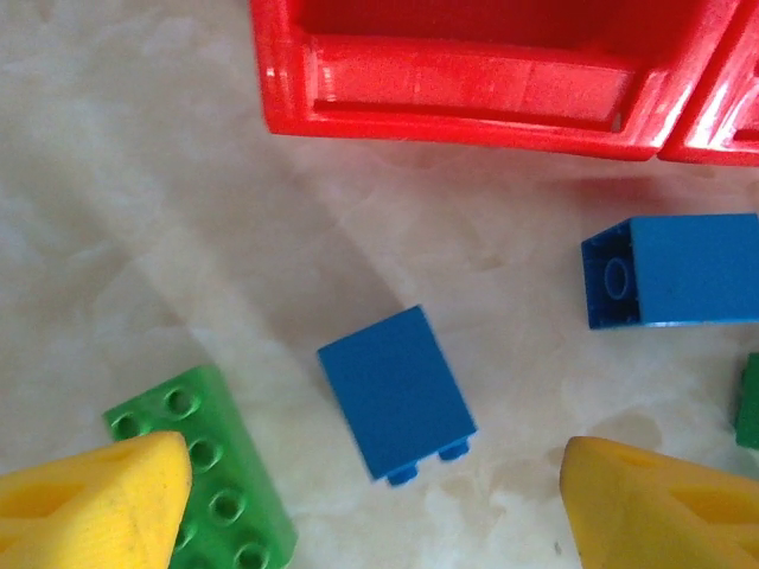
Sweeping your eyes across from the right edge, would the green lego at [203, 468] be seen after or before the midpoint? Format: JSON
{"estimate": "after"}

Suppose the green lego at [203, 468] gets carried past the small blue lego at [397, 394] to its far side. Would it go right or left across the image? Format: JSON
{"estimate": "right"}

